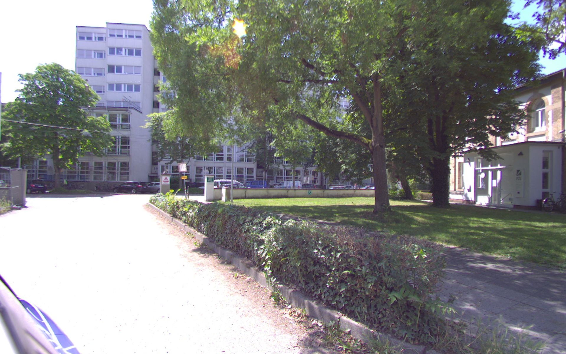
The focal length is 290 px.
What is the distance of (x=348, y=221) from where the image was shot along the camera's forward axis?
357 inches

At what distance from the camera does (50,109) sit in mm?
30198

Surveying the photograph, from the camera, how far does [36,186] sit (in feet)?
101

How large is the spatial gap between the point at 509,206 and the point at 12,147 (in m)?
44.0

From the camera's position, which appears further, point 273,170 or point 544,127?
point 273,170

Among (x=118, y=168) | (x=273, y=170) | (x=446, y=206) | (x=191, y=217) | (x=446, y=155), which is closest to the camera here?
(x=191, y=217)

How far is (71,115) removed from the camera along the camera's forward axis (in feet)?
101

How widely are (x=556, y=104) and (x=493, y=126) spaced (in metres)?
7.20

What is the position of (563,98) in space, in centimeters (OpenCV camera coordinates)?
(1612, -426, 1664)

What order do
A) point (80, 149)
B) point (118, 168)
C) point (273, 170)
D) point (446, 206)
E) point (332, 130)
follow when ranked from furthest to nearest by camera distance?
1. point (273, 170)
2. point (118, 168)
3. point (80, 149)
4. point (446, 206)
5. point (332, 130)

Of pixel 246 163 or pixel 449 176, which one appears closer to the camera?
pixel 449 176

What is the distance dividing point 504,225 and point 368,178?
20.7 feet

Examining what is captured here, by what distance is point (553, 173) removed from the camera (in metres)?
16.6

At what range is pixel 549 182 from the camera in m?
16.5

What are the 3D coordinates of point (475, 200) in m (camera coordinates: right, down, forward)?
(13.91, 1.67, 20.82)

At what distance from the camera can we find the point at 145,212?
13.9 m

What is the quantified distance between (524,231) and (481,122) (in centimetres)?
690

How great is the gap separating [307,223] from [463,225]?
4.61m

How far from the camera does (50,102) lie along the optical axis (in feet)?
100

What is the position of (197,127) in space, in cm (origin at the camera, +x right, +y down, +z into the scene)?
(-227, -132, 824)

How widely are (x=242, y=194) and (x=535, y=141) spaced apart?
18252mm

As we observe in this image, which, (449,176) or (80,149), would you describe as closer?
(449,176)

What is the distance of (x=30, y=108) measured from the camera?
96.5 ft
